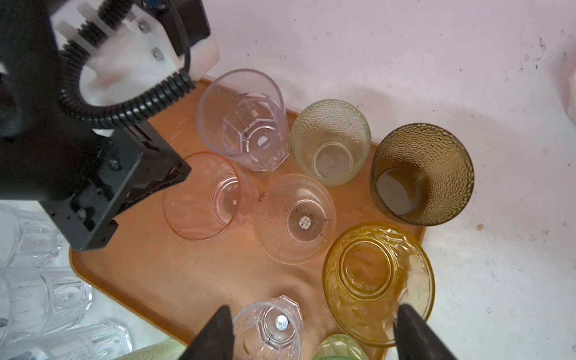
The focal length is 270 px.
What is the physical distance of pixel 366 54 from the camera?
33.3 cm

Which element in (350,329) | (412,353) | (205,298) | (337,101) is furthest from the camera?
(205,298)

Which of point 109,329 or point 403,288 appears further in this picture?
point 109,329

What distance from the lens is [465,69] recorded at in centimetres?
30.4

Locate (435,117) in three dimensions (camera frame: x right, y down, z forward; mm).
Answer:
(175, -70, 302)

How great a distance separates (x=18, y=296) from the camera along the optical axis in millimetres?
278

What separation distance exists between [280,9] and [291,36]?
1.85 inches

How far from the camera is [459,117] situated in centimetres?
29.6

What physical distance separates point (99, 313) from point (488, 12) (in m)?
0.588

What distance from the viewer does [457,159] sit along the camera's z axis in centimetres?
20.6

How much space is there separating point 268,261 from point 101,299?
20.8 centimetres

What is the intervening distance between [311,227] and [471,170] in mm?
167

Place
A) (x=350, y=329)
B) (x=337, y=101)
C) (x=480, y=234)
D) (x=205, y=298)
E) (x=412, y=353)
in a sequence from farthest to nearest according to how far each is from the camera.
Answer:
(x=205, y=298), (x=480, y=234), (x=337, y=101), (x=350, y=329), (x=412, y=353)

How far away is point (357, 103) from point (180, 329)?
0.318 m

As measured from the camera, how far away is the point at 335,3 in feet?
1.170

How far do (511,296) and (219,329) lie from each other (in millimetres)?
304

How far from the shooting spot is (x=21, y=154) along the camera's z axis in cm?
12.8

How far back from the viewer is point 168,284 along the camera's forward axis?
1.077ft

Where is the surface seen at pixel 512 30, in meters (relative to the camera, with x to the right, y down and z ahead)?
(0.276, -0.172, 0.301)

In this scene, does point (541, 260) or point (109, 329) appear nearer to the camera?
point (541, 260)

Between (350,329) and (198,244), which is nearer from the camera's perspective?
(350,329)

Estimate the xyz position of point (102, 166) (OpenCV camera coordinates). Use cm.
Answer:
(-10.2, -0.8, 15.8)

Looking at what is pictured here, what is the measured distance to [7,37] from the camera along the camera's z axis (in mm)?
77
